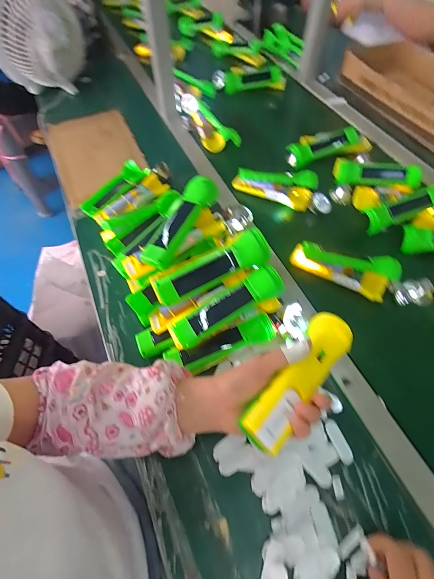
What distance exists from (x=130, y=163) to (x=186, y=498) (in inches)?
24.35

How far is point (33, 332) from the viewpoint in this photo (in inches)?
30.08

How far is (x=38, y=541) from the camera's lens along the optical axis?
21.6 cm

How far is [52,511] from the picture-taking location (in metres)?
0.24

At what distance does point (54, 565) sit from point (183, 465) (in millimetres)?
181

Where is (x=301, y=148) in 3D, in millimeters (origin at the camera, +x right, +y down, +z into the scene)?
(194, -325, 657)

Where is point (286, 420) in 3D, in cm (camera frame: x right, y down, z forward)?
(6.7, 12.6, 27.4)

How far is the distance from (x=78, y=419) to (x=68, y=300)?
0.70m

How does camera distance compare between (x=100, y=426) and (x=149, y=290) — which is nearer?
(x=100, y=426)

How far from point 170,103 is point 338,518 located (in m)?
0.89

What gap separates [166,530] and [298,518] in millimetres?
157

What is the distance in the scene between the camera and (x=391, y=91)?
690mm

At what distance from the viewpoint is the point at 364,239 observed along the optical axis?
61.4cm

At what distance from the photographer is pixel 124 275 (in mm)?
452

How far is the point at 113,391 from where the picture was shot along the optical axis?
12.68 inches

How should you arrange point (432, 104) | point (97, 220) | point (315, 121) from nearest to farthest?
1. point (97, 220)
2. point (432, 104)
3. point (315, 121)

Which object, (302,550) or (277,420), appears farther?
(302,550)

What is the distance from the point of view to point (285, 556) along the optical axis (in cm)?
32.0

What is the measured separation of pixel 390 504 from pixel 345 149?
0.69 metres

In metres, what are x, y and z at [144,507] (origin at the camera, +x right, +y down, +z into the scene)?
(-0.106, 0.320, 0.419)

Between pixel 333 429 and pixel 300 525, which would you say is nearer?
pixel 300 525

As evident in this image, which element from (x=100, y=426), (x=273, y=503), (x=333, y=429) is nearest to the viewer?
(x=100, y=426)

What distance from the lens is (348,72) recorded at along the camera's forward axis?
74.5cm
